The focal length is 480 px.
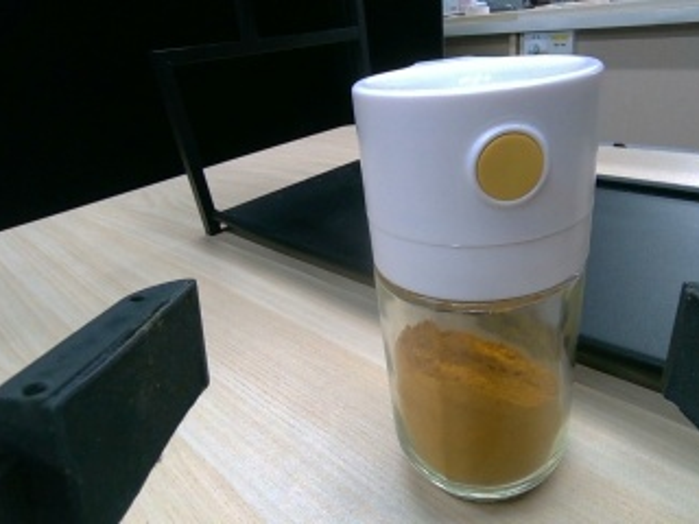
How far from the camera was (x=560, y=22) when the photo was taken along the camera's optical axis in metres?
1.491

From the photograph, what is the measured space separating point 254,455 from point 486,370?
111mm

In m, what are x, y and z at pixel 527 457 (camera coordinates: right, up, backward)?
(0.052, -0.057, -0.135)

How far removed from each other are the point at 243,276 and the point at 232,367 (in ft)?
0.320

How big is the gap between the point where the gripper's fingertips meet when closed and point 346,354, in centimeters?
13.1

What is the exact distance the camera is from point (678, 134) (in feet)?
4.527

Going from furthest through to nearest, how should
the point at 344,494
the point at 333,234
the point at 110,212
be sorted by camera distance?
the point at 110,212 → the point at 333,234 → the point at 344,494

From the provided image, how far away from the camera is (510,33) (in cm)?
164.5

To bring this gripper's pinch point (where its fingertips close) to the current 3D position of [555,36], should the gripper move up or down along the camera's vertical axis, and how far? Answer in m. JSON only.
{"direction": "up", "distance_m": 0.775}

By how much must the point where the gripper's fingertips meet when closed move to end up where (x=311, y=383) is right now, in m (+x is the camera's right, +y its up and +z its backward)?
(-0.035, -0.049, -0.108)

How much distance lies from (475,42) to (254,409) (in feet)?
6.109

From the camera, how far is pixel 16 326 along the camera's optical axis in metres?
0.303

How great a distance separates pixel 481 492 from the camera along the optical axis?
0.142 m

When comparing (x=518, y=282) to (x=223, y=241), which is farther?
(x=223, y=241)

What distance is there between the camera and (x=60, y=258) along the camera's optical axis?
0.391 m

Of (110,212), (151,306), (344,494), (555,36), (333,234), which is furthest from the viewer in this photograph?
(555,36)

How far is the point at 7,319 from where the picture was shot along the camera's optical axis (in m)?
0.312

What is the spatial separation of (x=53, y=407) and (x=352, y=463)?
139 mm

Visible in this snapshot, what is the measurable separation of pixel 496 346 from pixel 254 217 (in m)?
0.300

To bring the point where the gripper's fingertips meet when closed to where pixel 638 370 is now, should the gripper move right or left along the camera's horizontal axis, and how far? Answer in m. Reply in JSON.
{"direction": "right", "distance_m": 0.098}

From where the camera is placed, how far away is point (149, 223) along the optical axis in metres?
0.443

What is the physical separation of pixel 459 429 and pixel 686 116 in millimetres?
1644

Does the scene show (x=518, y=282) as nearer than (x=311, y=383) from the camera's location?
Yes

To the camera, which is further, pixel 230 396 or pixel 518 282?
pixel 230 396

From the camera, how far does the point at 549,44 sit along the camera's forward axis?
1.579 m

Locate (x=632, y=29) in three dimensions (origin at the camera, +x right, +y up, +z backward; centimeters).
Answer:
(86.5, 71.2, -137.5)

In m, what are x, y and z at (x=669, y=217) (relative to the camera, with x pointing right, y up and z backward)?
(0.209, 0.029, -0.292)
